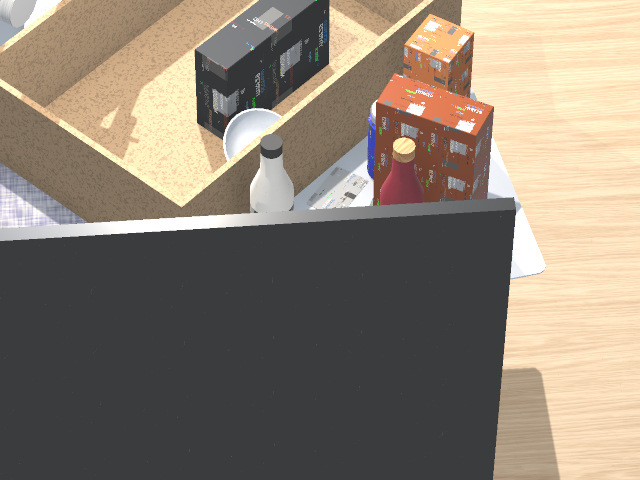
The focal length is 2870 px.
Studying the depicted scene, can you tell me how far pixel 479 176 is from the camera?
3942 mm

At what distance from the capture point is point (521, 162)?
205.05 inches

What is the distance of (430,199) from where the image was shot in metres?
3.985

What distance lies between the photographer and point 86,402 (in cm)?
363.7

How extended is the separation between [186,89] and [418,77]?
0.379 metres

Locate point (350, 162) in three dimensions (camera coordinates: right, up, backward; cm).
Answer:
(4.4, 11.2, -413.5)

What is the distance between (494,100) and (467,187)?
139.6 centimetres

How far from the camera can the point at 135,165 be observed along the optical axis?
4.125m

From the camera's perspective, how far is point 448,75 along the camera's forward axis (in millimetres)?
4013

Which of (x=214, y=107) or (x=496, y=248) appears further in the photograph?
(x=214, y=107)

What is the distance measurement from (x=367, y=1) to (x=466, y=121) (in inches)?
20.48

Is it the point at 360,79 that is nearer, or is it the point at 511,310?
the point at 360,79

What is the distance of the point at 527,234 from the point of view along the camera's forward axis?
4.046 meters

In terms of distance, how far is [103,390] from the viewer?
11.882 ft

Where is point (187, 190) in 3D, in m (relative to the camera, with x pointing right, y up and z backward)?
(-0.189, 0.071, -4.093)

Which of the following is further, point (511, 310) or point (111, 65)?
point (511, 310)

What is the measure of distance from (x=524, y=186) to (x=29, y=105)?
4.685 ft
